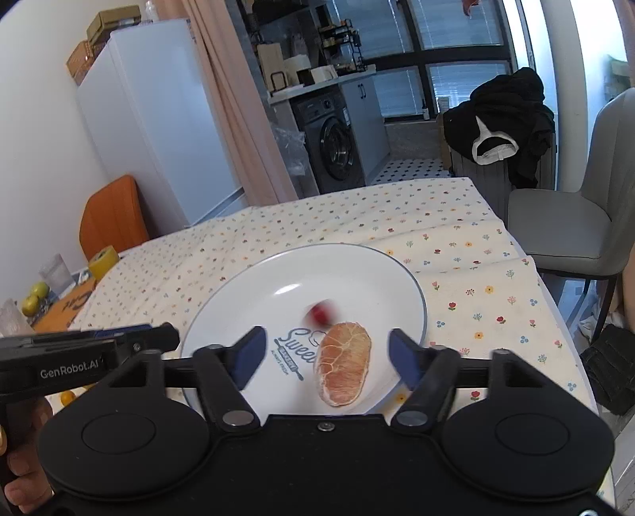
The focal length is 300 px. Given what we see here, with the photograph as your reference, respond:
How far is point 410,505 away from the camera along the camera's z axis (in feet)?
0.11

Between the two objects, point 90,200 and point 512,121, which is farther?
point 90,200

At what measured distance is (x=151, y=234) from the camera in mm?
1165

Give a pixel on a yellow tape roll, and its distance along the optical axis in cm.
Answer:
(103, 258), 51.5 cm

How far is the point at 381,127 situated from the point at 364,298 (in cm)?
256.3

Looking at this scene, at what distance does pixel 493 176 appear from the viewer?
3.153ft

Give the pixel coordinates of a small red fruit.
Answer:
[319, 312]

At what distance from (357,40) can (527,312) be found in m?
2.77

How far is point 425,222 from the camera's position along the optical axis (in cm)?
35.5

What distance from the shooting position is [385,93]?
2410 mm

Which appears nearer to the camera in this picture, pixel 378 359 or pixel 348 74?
pixel 378 359

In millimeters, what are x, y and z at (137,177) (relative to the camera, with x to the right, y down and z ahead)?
(-777, -352, 1002)

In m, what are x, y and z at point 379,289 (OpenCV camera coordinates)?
(0.046, 0.023, 0.255)

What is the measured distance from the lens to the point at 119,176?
1.06m

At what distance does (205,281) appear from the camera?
0.38m

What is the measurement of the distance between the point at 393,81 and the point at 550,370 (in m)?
2.79

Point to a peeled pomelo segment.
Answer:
(343,366)

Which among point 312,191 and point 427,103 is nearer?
point 312,191

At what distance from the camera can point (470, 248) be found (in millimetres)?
291

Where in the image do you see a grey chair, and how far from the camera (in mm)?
(575,222), 691 mm

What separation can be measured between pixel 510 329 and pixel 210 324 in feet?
0.88

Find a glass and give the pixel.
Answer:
[55,272]

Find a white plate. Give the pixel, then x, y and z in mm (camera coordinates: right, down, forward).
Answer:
(357,273), at (29, 10, 276)
